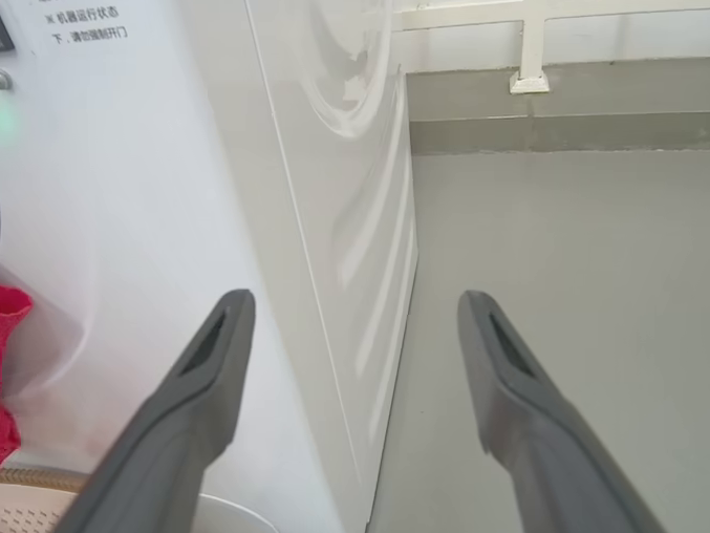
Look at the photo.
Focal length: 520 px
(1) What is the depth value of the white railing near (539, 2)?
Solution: 98.2 centimetres
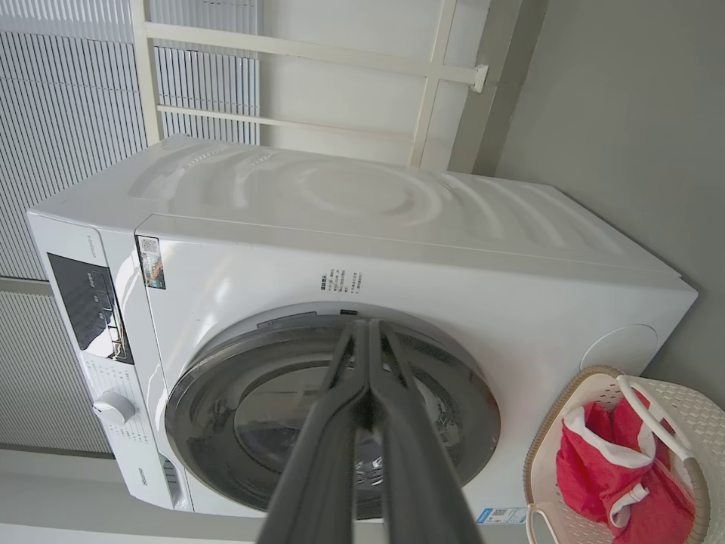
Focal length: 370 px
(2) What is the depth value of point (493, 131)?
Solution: 118.1 centimetres
